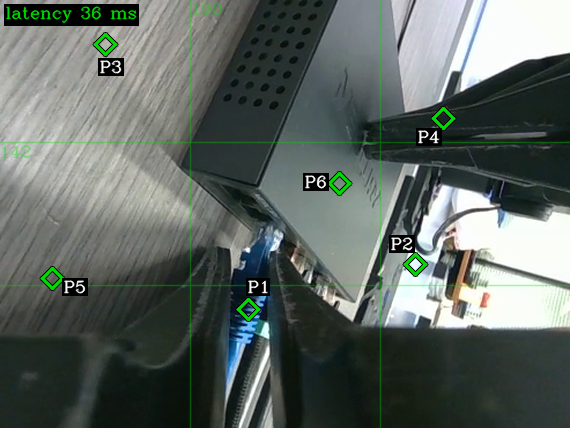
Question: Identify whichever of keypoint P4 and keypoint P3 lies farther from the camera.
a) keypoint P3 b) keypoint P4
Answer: b

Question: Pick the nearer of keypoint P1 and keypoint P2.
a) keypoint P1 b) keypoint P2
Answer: a

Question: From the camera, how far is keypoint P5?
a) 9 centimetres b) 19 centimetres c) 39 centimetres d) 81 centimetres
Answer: a

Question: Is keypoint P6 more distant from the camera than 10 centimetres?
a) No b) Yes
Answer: b

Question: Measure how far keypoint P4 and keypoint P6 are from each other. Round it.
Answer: 4 centimetres

